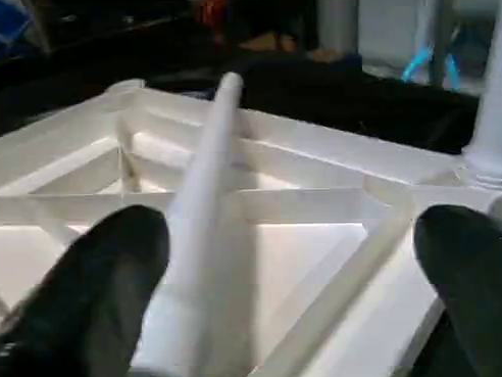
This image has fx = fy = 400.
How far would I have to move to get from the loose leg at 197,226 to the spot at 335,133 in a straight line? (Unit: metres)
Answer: about 0.224 m
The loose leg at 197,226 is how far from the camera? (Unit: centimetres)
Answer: about 24.7 cm
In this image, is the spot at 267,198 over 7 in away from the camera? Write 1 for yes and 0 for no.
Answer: 1
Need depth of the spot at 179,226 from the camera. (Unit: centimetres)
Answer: about 24.5 cm
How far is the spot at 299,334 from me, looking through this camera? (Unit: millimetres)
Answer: about 229 mm
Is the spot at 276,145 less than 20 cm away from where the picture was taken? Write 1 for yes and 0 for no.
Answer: 0
